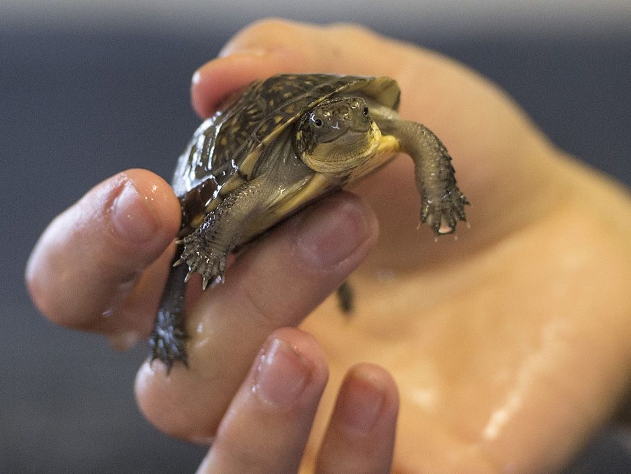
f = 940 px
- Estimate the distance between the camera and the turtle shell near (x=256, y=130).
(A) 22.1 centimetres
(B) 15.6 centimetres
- B
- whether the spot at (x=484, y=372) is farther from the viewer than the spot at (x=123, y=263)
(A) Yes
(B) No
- A
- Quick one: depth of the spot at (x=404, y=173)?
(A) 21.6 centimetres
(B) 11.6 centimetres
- A
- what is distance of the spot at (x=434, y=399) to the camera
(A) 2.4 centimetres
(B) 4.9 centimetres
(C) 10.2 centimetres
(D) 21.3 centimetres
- D
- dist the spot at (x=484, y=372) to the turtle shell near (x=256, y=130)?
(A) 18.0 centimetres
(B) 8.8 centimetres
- B
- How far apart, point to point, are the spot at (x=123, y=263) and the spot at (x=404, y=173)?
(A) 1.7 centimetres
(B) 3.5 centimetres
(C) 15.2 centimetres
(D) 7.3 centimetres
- D
